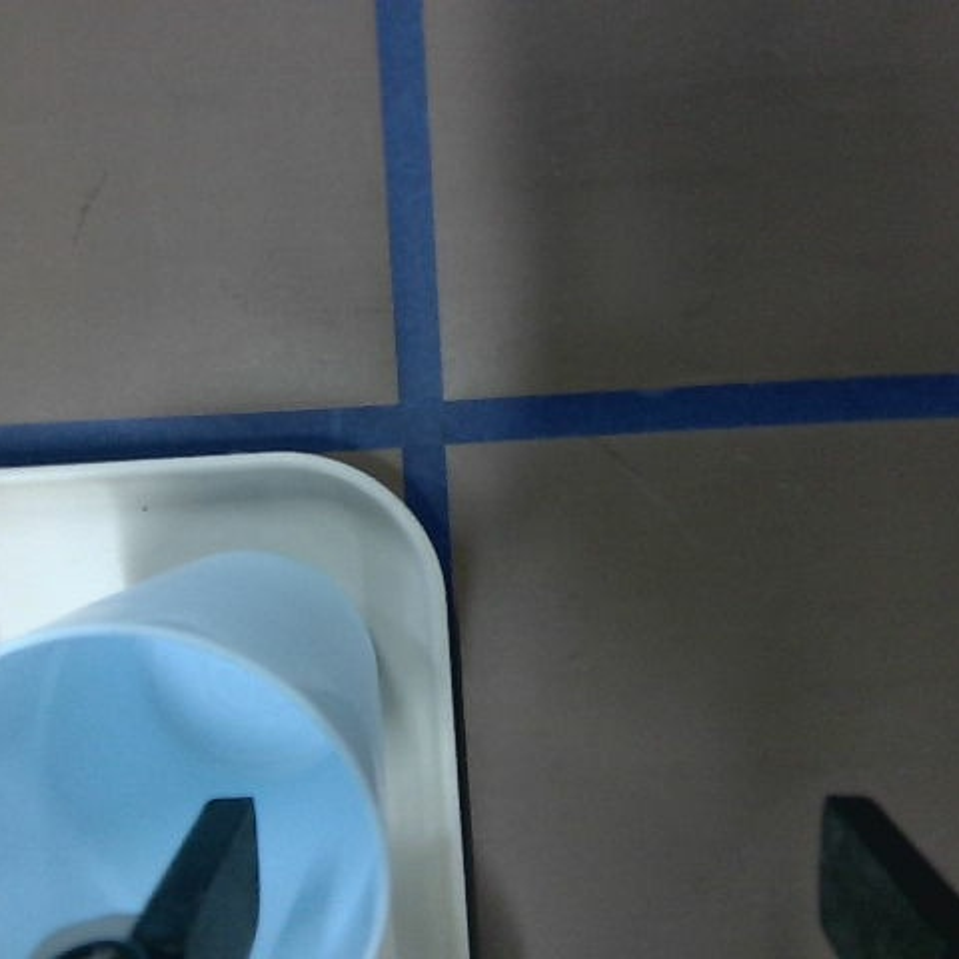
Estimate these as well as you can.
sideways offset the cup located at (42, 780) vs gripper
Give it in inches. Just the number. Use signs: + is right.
-3.8

